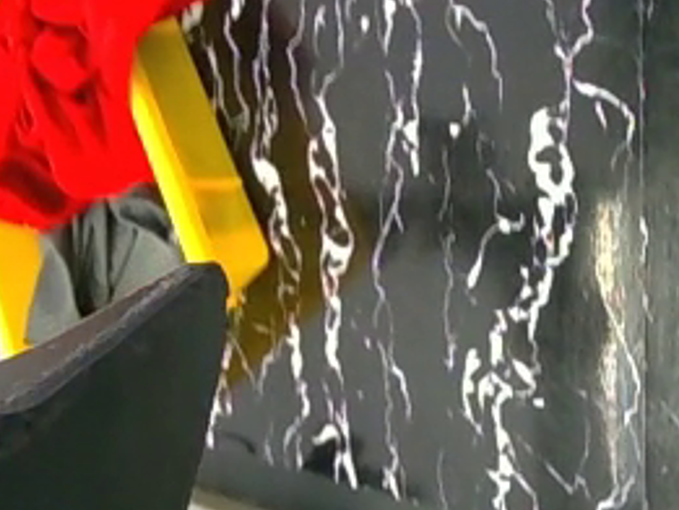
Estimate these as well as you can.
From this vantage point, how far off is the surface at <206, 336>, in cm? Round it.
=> 15 cm
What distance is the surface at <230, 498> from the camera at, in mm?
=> 694 mm
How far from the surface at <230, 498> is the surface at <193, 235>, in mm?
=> 196 mm
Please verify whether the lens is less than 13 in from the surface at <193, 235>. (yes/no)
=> No
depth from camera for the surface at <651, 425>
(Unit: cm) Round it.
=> 44 cm
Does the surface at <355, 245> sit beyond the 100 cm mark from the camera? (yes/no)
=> No
